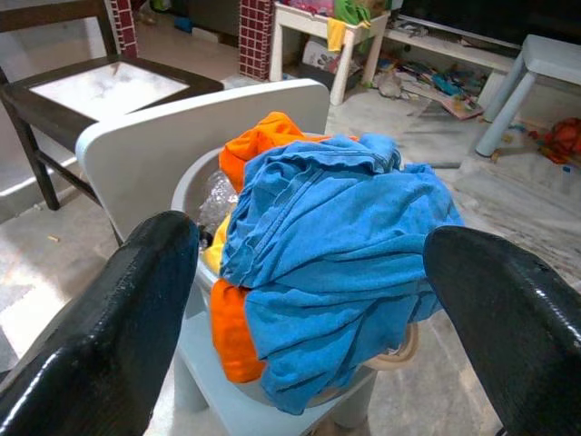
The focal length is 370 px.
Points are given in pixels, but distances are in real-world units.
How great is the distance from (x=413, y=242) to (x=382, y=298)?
53mm

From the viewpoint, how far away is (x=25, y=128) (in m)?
0.937

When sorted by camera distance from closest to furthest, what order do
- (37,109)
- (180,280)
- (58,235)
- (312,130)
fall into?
1. (180,280)
2. (312,130)
3. (37,109)
4. (58,235)

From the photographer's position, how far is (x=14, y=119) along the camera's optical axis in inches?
36.45

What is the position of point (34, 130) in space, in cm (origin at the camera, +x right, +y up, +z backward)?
(-74.8, 25.1, -104.5)

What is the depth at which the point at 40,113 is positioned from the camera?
0.807 m

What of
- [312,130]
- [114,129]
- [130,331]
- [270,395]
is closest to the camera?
[130,331]

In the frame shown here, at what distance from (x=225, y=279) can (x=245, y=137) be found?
0.567 ft

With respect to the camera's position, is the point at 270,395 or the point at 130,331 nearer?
the point at 130,331

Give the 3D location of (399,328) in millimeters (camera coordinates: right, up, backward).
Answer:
(89, -93, -304)

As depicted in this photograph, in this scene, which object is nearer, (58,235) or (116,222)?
(116,222)

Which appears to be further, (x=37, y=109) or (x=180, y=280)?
(x=37, y=109)

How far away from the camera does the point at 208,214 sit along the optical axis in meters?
0.471

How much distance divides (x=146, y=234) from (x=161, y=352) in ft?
0.082

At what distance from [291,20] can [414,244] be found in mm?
1820

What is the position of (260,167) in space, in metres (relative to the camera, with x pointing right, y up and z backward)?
(-0.033, 0.051, -0.373)

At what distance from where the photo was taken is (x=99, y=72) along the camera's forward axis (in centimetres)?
97.7

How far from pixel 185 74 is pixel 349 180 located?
85.7cm

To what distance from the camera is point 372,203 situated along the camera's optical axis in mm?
334

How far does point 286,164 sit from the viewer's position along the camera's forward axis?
1.146 feet

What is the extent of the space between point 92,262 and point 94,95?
459mm

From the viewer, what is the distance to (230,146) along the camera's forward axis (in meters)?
0.408

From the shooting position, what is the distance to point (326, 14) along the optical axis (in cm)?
174.6
